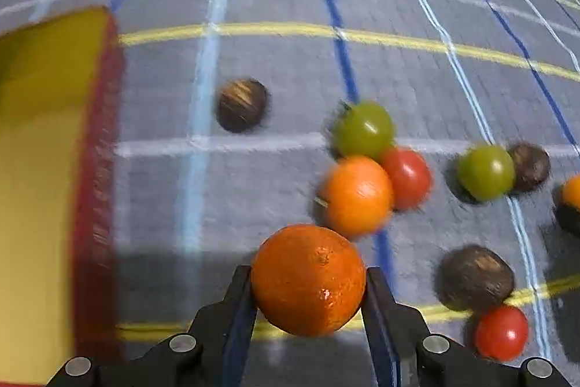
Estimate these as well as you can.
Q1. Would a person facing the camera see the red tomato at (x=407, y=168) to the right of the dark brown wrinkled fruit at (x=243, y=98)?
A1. no

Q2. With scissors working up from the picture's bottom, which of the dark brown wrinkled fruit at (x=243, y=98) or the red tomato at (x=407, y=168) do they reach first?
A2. the red tomato

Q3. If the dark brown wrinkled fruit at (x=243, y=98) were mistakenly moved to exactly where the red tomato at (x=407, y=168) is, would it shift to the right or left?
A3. right

